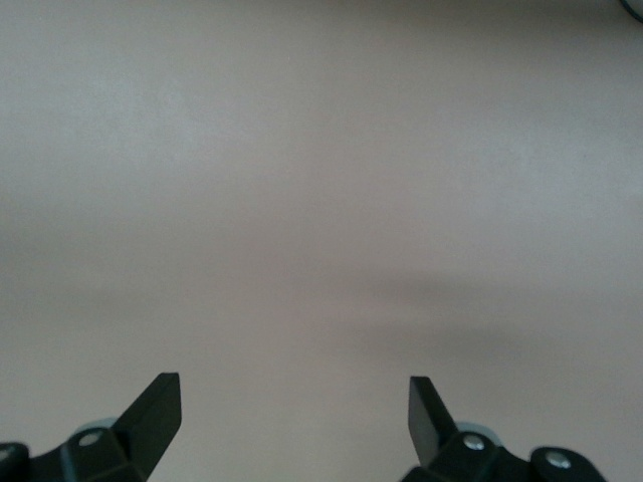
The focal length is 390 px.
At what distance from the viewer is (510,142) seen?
0.540 meters

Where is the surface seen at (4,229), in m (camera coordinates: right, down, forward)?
(-0.435, -0.018, 0.524)

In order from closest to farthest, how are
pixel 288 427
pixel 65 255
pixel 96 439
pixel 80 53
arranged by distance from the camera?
pixel 96 439 → pixel 80 53 → pixel 65 255 → pixel 288 427

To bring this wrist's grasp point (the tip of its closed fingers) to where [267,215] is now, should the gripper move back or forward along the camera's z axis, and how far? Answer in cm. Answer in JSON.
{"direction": "forward", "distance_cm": 37.3}

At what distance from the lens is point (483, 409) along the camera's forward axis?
0.597 metres

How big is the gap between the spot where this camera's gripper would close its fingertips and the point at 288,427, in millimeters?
479

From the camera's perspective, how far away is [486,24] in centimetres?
51.6

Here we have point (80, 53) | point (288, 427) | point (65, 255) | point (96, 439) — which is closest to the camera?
point (96, 439)

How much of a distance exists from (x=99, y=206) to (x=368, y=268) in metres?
0.379

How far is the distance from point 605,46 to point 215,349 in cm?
69.0

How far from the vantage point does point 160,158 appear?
0.520 m

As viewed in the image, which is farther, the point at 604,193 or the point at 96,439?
the point at 604,193

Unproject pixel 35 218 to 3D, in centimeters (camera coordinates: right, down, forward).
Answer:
(-39.2, -3.3, 52.4)

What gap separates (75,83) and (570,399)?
0.846 meters

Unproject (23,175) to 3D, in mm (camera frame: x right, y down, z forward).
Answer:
(-402, -90, 515)

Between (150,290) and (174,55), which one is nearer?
(174,55)

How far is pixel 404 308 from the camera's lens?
1.863 feet

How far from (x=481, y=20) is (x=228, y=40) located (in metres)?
0.337

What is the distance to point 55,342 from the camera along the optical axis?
550 millimetres

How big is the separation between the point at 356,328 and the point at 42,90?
529 mm

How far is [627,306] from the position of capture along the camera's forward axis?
1.917ft

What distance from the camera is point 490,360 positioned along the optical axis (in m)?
0.586

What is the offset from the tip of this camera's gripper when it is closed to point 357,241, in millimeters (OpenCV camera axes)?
(58, -61, 386)

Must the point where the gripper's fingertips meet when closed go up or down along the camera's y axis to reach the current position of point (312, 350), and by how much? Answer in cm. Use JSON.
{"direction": "down", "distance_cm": 9.9}

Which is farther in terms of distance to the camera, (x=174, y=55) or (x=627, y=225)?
(x=627, y=225)

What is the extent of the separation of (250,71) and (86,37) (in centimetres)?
21.2

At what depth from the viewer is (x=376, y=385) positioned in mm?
583
